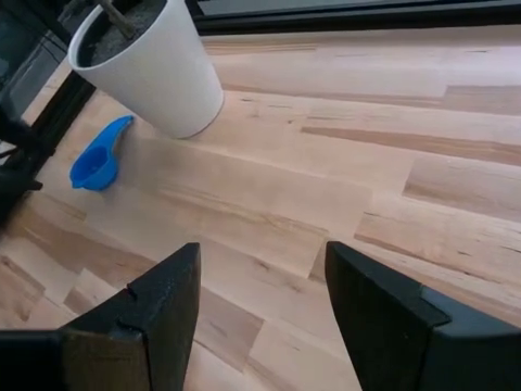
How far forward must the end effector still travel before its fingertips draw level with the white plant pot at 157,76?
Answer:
0.266 m ahead.
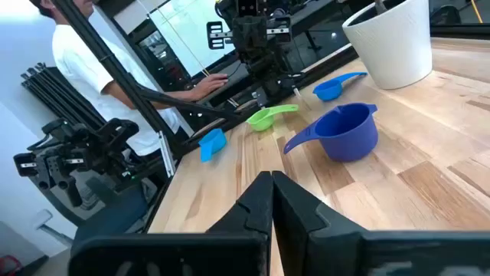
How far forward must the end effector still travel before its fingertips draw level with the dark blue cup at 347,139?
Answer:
0.217 m ahead.
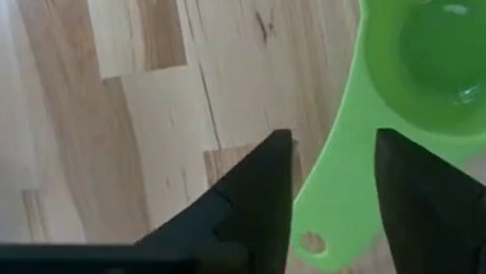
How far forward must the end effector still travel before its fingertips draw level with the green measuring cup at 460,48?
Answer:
0.081 m ahead.
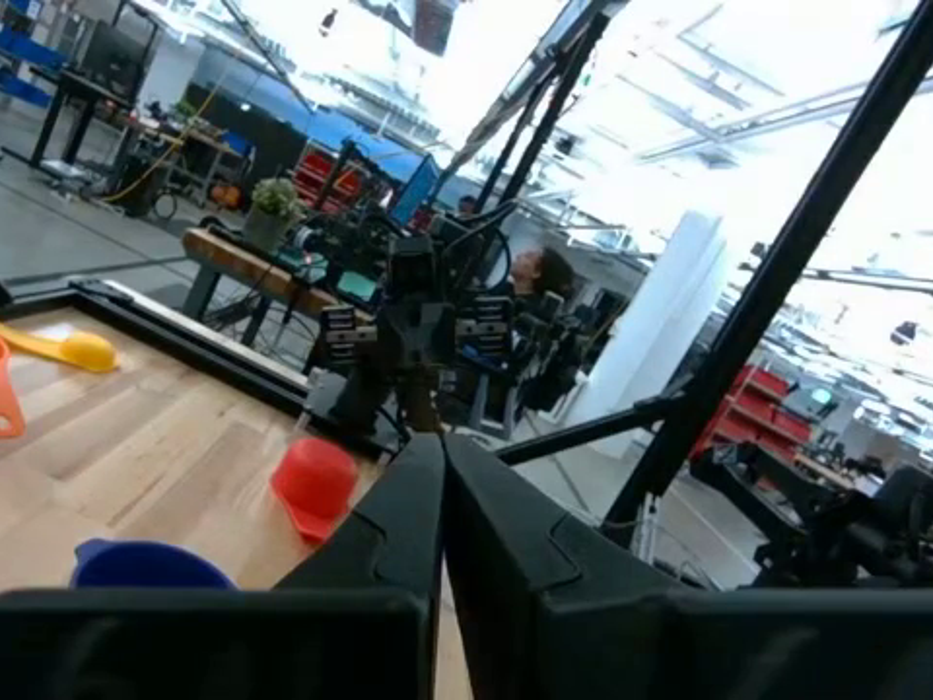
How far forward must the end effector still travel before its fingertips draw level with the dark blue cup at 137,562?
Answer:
0.170 m ahead.
